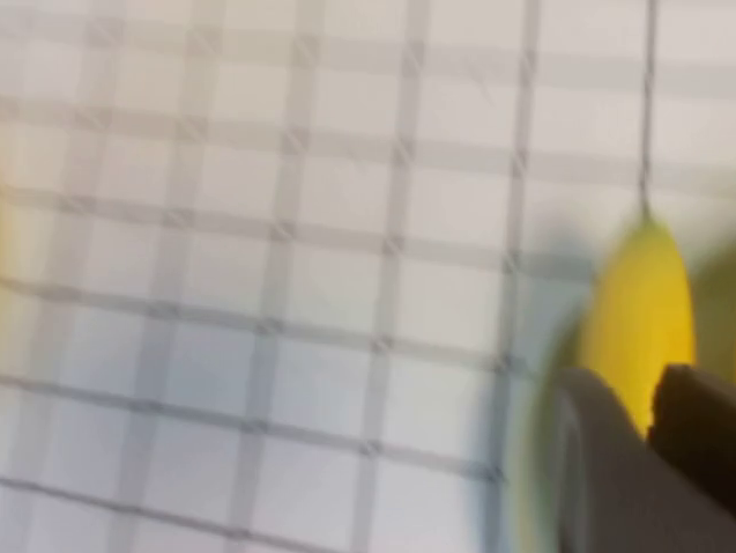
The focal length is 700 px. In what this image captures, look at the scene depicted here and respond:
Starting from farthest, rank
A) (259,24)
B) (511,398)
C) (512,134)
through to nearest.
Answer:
(259,24) > (512,134) > (511,398)

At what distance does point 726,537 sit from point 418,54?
28.0cm

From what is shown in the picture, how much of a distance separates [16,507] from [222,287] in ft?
0.405

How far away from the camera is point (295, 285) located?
293mm

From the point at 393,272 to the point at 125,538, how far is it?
15.1cm

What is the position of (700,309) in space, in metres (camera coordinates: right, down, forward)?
(0.124, 0.012, 0.263)

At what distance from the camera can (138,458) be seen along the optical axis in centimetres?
28.7

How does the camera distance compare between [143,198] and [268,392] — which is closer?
[268,392]

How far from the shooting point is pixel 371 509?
0.877 ft

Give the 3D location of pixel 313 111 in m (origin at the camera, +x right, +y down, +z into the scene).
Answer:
(-0.024, -0.072, 0.309)

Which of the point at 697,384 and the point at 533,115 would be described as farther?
the point at 533,115

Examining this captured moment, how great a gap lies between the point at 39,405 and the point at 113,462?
4.2 cm

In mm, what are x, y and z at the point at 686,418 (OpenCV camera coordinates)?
(48, 22, 107)

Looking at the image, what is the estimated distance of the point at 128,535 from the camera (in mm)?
279

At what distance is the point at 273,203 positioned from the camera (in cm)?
30.2

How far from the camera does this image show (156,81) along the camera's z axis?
32.5cm

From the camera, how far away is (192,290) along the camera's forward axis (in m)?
0.300

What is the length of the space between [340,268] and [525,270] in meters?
0.075

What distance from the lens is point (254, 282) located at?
0.971 ft

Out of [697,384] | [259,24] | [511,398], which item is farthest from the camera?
[259,24]

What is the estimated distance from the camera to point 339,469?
0.273 m

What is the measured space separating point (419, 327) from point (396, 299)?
0.60 inches

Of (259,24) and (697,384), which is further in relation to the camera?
(259,24)
